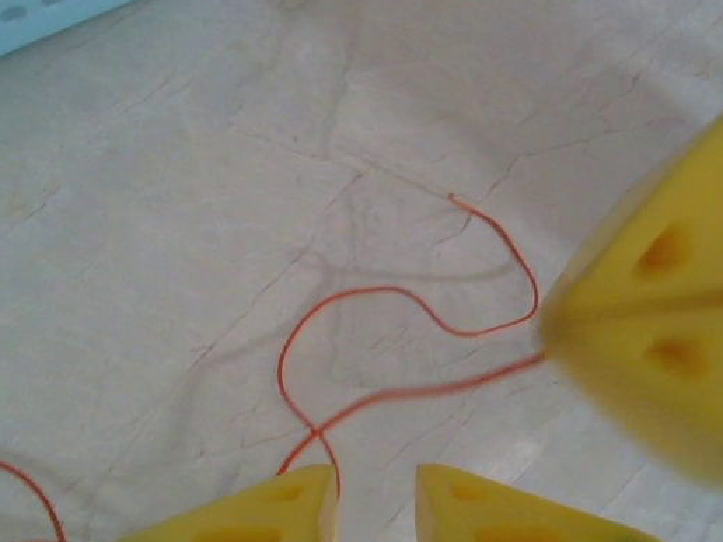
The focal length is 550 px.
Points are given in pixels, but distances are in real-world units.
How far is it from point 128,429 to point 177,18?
6.53 inches

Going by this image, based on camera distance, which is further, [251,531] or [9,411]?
[9,411]

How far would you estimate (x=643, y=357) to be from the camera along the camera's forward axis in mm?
63

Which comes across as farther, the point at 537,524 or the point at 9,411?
the point at 9,411

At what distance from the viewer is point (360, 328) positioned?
0.748 ft

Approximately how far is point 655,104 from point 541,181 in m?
0.094

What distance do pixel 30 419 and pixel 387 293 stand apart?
0.140 meters

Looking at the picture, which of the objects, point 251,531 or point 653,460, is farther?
point 653,460

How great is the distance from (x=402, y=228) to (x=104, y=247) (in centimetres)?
12.0

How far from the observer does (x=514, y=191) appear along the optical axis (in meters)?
0.263

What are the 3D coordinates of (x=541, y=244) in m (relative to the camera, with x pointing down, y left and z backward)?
(-0.013, -0.086, -0.261)

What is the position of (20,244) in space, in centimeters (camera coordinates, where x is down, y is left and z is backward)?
(-1.0, 12.2, -19.8)

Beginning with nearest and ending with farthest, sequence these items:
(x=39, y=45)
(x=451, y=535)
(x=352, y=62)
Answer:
(x=451, y=535), (x=39, y=45), (x=352, y=62)

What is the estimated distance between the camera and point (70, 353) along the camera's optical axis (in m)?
0.196

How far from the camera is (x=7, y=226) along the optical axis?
0.651 ft

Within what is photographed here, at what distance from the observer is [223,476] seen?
0.202 meters

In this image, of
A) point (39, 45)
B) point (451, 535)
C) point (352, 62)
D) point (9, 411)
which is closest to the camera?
point (451, 535)

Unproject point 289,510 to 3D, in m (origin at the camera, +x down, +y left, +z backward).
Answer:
(0.032, 0.010, -0.073)

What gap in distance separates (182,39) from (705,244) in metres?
0.224

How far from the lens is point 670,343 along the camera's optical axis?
6.2cm

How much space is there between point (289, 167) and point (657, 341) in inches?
7.47

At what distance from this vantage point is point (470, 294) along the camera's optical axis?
0.245 metres

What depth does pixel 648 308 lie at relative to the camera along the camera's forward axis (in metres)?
0.063
